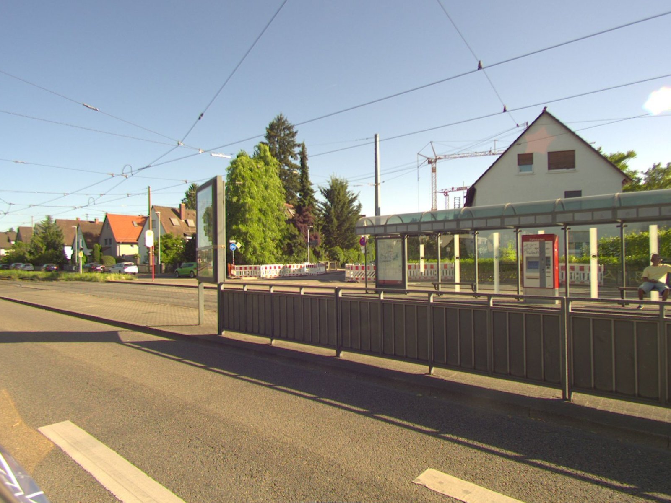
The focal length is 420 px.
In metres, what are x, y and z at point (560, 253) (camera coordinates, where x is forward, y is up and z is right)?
(12.36, -0.06, 6.61)

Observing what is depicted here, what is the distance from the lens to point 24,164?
1624 cm

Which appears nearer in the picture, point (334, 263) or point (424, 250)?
point (424, 250)

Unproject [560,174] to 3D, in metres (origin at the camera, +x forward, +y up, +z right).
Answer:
(29.20, 5.22, 15.66)

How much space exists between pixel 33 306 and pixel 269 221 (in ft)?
88.6

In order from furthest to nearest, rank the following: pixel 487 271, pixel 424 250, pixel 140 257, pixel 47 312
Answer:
1. pixel 140 257
2. pixel 487 271
3. pixel 424 250
4. pixel 47 312

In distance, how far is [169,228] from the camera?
210 feet

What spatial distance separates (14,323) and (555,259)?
14518 mm

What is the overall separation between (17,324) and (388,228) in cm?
1105

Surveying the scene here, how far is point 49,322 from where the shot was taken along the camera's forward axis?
35.1ft

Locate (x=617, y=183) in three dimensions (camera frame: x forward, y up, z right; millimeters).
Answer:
(28253, 4443, 18938)

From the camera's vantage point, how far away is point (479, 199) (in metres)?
30.7

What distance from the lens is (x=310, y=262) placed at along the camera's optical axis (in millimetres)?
45564

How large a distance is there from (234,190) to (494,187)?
72.7 feet

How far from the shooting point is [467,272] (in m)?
24.8

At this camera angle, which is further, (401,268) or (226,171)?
(226,171)

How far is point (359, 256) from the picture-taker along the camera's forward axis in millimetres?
63388

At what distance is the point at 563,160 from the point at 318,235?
27.9 m

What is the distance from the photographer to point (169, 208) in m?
67.5

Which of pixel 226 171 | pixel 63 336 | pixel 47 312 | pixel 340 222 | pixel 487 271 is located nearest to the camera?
pixel 63 336

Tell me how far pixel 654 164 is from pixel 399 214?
45.7 m

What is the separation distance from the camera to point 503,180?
3026 centimetres

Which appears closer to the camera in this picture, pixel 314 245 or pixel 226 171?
pixel 226 171
